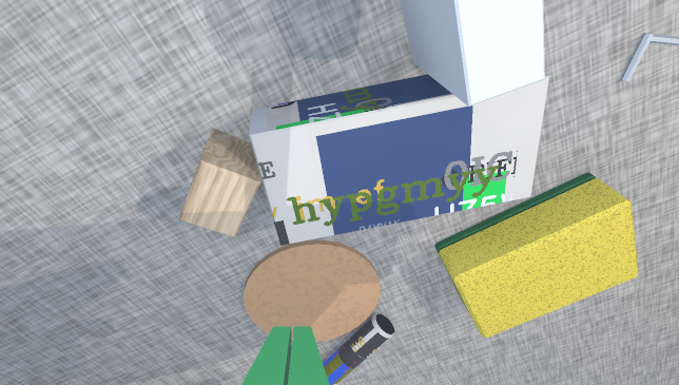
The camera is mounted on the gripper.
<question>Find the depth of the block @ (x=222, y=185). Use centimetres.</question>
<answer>16.6 cm</answer>
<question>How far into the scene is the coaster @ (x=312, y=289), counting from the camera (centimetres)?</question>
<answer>25.2 cm</answer>
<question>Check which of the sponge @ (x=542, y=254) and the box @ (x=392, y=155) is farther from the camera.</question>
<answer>The sponge</answer>
